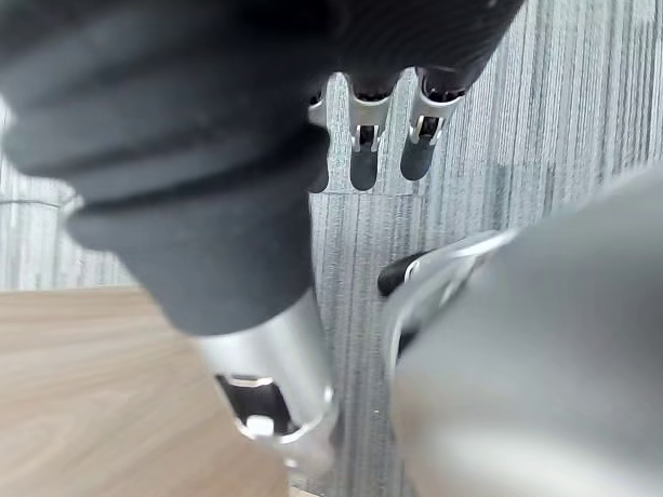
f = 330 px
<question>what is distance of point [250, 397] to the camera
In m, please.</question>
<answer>About 0.065 meters.</answer>
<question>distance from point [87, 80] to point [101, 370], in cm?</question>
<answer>Close to 37.4 centimeters.</answer>
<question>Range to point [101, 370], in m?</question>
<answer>About 0.318 meters.</answer>
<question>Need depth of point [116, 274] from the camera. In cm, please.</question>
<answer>Around 80.2 centimeters.</answer>
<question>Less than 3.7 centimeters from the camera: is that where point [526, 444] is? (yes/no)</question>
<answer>No</answer>
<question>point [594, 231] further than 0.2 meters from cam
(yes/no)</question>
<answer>No</answer>
